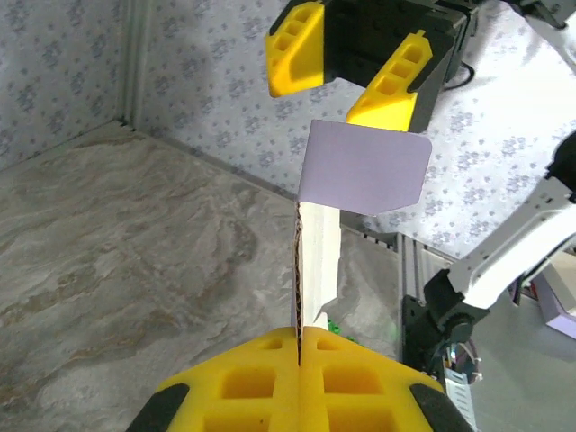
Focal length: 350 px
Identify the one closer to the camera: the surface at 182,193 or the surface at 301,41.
The surface at 301,41
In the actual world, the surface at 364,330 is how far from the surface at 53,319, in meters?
Roughly 0.449m
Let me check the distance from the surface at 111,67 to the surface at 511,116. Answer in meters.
Roughly 0.830m
